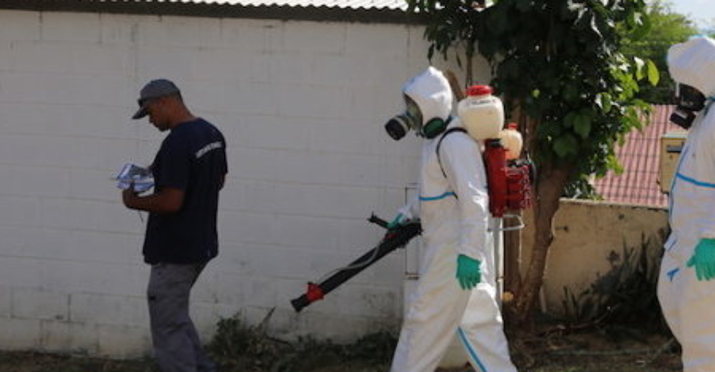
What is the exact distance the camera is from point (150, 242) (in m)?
6.68

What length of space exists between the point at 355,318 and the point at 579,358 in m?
1.48

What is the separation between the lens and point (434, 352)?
6518mm

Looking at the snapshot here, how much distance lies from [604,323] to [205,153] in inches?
125

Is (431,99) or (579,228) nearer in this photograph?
(431,99)

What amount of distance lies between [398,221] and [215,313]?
2.05 metres

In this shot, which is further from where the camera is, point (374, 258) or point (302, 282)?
point (302, 282)

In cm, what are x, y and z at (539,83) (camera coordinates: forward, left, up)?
(755, -110, 62)

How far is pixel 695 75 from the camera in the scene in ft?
18.7

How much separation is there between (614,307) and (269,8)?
2.99 metres

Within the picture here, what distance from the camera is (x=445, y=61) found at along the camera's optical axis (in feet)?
25.7

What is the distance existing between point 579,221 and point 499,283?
103 centimetres

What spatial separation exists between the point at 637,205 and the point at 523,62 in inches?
62.4

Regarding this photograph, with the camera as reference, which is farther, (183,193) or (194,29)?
(194,29)

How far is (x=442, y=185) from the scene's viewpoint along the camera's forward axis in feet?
21.0

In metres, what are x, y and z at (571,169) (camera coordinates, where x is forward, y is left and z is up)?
(7.88, -1.35, 0.11)

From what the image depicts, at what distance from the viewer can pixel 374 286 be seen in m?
8.17

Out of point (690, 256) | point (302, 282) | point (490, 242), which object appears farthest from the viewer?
point (302, 282)

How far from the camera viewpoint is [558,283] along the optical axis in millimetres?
8605

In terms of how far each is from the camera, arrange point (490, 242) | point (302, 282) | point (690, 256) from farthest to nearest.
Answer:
1. point (302, 282)
2. point (490, 242)
3. point (690, 256)

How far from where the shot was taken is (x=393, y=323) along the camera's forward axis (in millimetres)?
8157

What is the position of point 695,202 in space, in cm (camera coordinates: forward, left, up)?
(569, -155, -8)

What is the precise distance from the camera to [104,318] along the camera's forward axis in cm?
858
